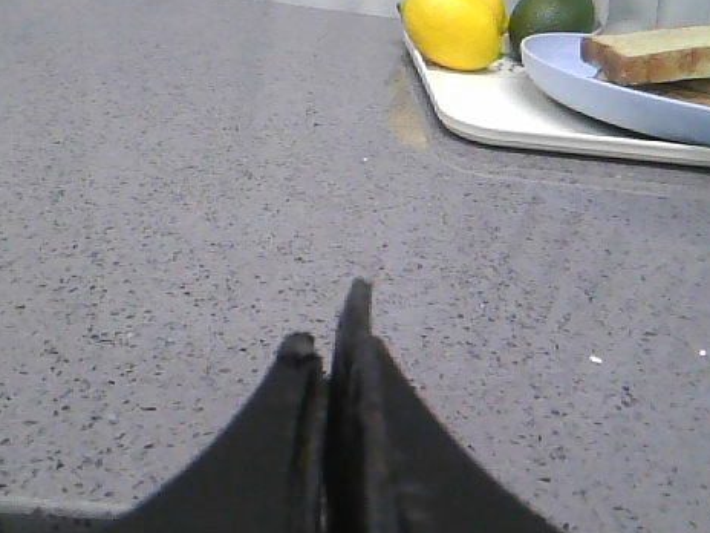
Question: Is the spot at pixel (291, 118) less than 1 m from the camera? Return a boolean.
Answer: True

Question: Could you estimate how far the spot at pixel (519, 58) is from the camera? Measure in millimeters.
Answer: About 628 mm

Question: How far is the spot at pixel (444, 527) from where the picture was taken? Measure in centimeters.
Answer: About 6.7 cm

